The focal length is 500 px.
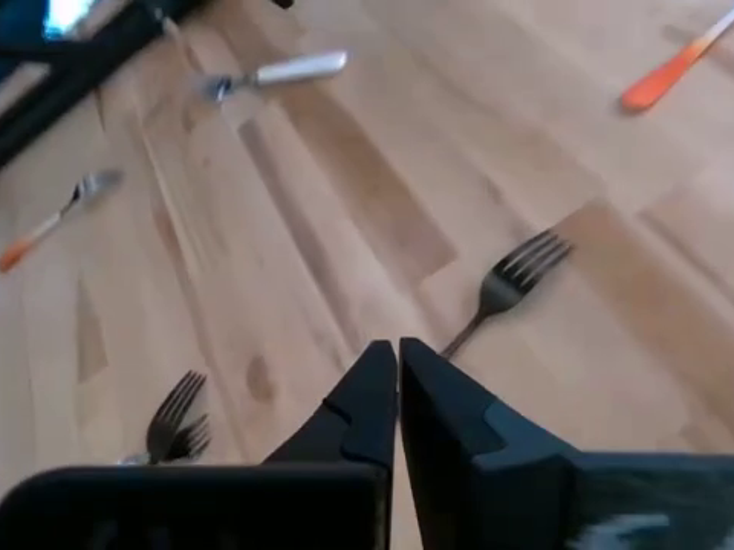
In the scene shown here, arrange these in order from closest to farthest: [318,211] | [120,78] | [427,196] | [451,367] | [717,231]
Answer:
[451,367] → [717,231] → [427,196] → [318,211] → [120,78]

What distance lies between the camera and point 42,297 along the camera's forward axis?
45.0cm

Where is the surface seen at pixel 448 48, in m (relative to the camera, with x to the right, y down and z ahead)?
(0.061, -0.170, 0.375)

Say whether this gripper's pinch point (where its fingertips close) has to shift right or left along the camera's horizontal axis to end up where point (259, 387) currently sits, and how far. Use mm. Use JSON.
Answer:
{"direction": "left", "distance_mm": 77}

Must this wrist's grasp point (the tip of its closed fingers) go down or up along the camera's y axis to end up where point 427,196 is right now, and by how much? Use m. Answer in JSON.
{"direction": "up", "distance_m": 0.071}

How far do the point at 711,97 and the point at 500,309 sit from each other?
16.8 cm

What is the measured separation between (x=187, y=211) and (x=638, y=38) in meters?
0.351

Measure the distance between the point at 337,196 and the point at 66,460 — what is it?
0.283 m

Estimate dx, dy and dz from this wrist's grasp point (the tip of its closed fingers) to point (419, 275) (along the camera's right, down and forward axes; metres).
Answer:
(0.026, -0.018, 0.200)

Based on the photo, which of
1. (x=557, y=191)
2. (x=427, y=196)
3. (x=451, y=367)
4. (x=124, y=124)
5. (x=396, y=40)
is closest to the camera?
(x=451, y=367)

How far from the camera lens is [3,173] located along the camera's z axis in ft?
1.881

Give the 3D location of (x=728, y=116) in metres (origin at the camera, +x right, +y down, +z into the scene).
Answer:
(0.196, -0.086, 0.275)

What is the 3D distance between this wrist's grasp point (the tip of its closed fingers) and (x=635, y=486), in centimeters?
7.5

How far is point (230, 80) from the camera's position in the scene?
0.465 m

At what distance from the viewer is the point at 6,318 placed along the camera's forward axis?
458 mm

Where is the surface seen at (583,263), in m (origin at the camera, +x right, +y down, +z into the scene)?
(0.117, -0.006, 0.274)

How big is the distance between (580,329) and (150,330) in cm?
30.3

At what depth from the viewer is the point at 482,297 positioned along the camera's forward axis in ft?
0.923

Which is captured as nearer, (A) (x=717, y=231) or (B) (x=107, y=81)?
(A) (x=717, y=231)

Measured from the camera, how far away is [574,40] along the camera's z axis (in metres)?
0.334

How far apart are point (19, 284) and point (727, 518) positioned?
57.0 centimetres

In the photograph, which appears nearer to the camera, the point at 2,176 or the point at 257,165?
the point at 257,165

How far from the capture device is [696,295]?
0.247 metres

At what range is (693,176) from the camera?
270mm

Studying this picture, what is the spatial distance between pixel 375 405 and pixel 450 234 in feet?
0.815

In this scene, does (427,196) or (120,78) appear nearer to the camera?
(427,196)

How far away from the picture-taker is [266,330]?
33.7 cm
